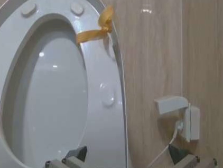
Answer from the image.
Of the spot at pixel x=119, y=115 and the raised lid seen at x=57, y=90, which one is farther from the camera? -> raised lid seen at x=57, y=90
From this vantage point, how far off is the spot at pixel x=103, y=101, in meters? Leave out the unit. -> 0.369
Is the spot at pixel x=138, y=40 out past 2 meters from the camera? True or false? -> false
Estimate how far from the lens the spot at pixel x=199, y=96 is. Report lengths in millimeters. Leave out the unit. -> 628
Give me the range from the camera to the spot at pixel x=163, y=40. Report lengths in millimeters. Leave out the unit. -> 741
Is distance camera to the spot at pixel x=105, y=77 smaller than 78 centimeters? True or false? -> true
